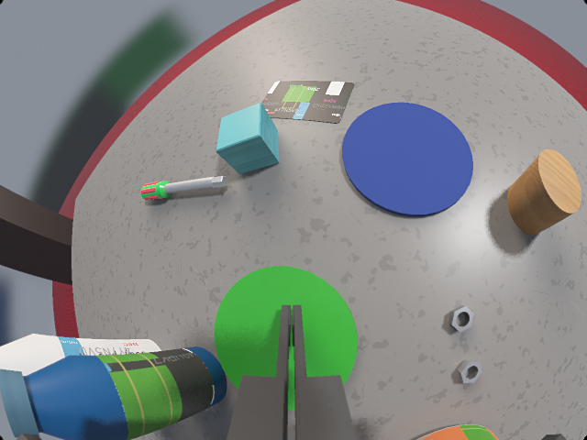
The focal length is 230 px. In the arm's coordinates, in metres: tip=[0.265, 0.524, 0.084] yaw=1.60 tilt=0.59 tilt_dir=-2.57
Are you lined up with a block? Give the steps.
Block: at (249, 139)
Going straight down, the gripper lands at: (295, 314)
Offset right in the image ≈ -0.021 m
Offset up in the image ≈ 0.108 m
Image right, in the arm's axes = (cos(yaw), sin(yaw)) = (cos(1.60), sin(1.60)) = (-0.029, 1.000)
Image up, in the arm's axes = (-sin(yaw), cos(yaw)) = (-1.000, -0.029)
Move = offset right · image right + offset up · image up = -0.021 · (-0.029, 1.000) + 0.108 · (-1.000, -0.029) = (-0.107, -0.024) m
Target = tip + move = (0.265, 0.524) + (-0.107, -0.024) = (0.158, 0.500) m
Distance to move = √((-0.107)² + (-0.024)²) = 0.110 m
Lined up (within 0.02 m)? 0.110 ≥ 0.02, so no
